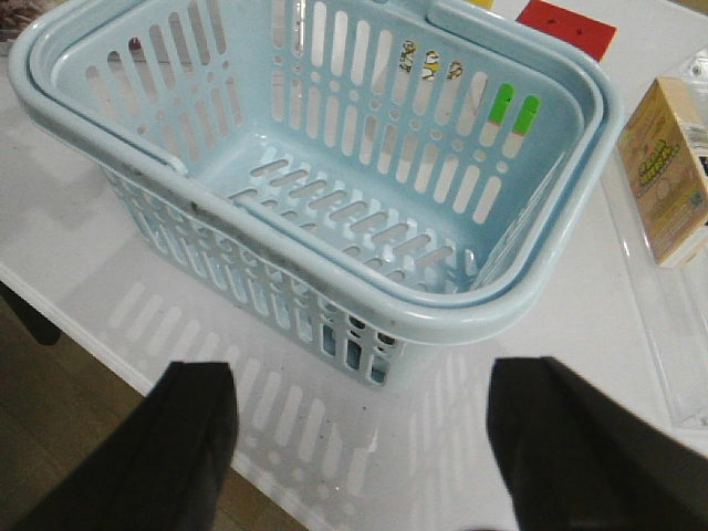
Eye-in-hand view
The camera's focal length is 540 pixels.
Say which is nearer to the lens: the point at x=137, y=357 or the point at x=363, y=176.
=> The point at x=137, y=357
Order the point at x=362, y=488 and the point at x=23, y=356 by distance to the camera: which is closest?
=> The point at x=362, y=488
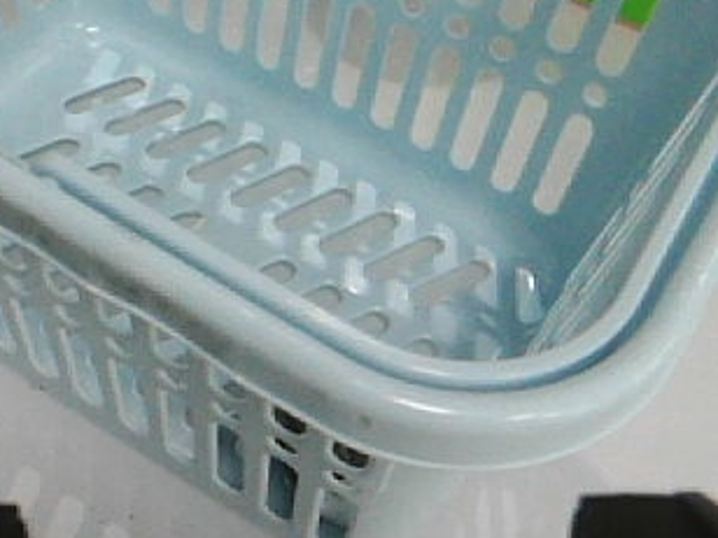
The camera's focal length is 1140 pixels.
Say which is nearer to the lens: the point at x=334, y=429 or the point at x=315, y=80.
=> The point at x=334, y=429
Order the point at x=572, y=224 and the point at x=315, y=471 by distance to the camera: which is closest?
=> The point at x=315, y=471
